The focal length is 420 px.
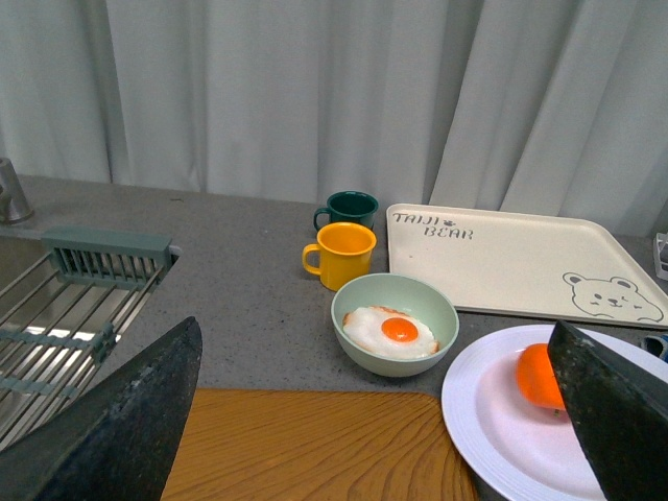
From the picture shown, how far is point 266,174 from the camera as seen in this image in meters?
0.743

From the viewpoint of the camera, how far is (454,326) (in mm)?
436

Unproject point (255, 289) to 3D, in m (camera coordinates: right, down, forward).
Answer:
(-0.103, 0.043, 0.547)

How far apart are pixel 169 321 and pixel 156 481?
439 millimetres

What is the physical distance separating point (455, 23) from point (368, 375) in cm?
50.6

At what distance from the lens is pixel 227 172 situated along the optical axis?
75.1cm

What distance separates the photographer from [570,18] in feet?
1.888

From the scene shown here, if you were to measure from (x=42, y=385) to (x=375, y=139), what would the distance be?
22.53 inches

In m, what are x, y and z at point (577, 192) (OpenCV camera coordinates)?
(0.418, -0.110, 0.707)

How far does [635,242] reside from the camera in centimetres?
71.8

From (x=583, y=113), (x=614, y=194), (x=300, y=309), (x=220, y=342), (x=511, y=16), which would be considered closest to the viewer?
(x=220, y=342)

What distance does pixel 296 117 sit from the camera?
68.0cm

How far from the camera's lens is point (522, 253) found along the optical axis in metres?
0.660

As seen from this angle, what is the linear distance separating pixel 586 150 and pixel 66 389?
808 millimetres

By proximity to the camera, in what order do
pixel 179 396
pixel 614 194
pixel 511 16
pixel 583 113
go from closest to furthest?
pixel 179 396 → pixel 511 16 → pixel 583 113 → pixel 614 194

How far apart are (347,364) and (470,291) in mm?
222

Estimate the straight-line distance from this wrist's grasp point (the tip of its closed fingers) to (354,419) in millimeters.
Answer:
307

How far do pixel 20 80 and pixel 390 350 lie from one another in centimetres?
75.2

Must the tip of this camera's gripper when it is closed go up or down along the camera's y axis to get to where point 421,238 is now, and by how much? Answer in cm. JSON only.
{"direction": "up", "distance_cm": 4.8}

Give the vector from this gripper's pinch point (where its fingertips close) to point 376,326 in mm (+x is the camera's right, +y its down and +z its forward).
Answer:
(37, 59, 362)

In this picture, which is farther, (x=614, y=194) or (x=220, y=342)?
(x=614, y=194)

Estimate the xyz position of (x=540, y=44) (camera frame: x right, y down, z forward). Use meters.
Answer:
(0.298, -0.306, 0.595)

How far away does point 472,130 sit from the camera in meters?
0.657

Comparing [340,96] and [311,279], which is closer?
[311,279]

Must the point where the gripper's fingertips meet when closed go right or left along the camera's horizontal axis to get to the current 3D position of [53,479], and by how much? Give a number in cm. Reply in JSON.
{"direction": "left", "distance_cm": 4.8}

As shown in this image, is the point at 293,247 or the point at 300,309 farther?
the point at 293,247

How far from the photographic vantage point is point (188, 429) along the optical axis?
36.0 centimetres
